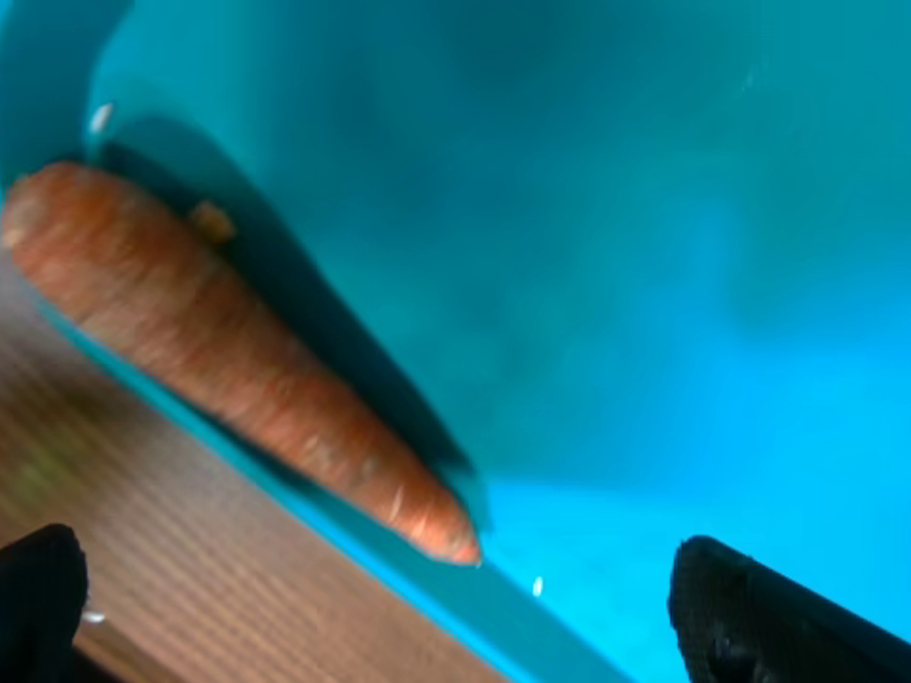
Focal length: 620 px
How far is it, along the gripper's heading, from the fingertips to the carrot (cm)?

Around 3.1 centimetres forward.

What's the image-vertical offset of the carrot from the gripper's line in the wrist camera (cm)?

Shift 3.7 centimetres up to line up.

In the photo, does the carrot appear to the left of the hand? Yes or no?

yes

